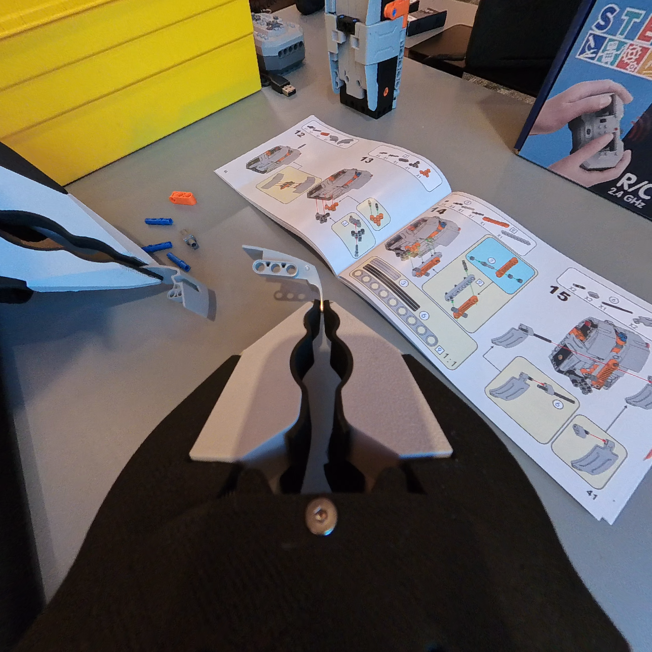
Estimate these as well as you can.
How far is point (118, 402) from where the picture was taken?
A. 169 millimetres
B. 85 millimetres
A
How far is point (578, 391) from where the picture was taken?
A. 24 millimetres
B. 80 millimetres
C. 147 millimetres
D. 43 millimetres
C
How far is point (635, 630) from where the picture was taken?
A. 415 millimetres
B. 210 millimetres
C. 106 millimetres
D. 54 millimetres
C
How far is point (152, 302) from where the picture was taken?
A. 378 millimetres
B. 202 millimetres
B
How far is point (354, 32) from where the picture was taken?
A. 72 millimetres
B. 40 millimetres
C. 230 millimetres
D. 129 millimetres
C
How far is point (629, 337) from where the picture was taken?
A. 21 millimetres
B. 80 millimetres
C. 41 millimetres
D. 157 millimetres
D
